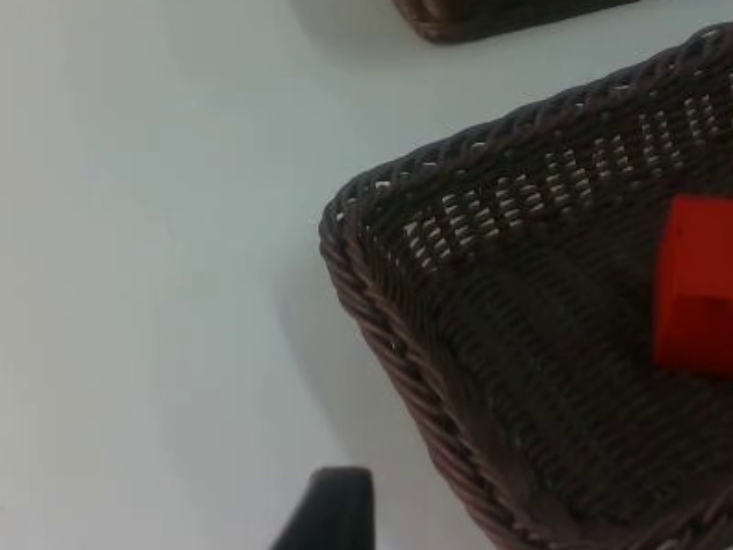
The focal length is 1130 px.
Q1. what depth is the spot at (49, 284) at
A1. ~51.8 centimetres.

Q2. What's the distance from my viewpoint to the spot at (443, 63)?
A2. ~58.8 centimetres.

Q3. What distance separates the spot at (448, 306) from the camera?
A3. ~47.8 centimetres.

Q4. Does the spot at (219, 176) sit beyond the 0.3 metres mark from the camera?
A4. Yes.

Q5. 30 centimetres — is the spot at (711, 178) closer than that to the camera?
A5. No.

